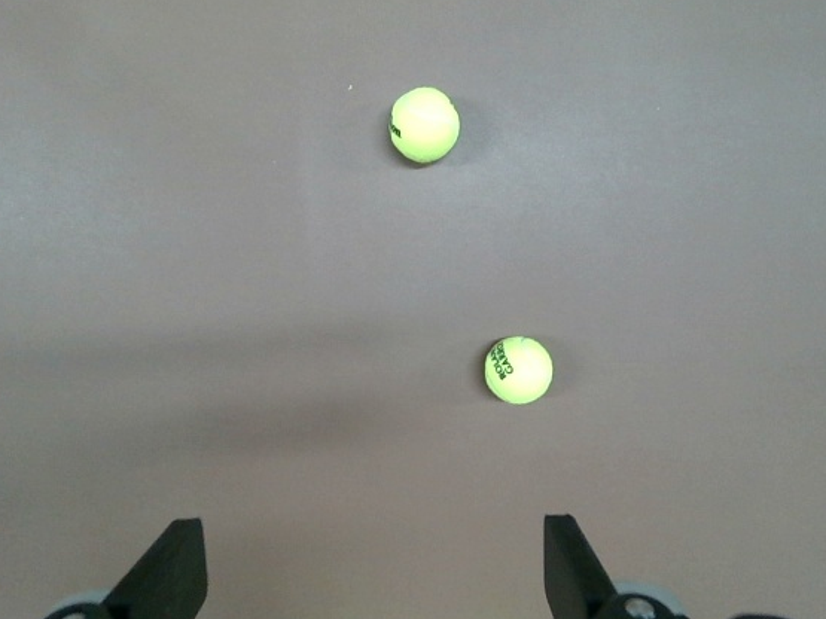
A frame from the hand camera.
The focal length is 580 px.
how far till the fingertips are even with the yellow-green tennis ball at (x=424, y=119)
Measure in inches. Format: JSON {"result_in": 15}
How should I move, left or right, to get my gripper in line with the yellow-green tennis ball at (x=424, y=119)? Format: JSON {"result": "right"}
